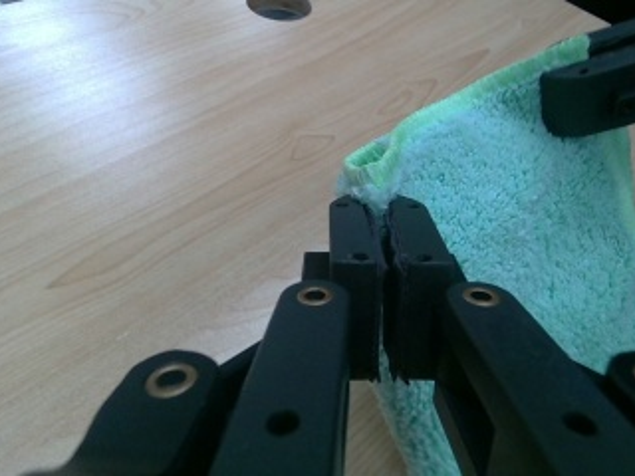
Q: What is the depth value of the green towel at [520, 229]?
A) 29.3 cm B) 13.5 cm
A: B)
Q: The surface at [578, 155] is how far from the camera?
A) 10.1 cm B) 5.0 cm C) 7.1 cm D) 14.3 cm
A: D)
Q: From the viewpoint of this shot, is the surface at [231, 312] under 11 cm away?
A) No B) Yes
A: A)
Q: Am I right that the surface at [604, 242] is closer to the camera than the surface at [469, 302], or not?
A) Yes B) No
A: B)
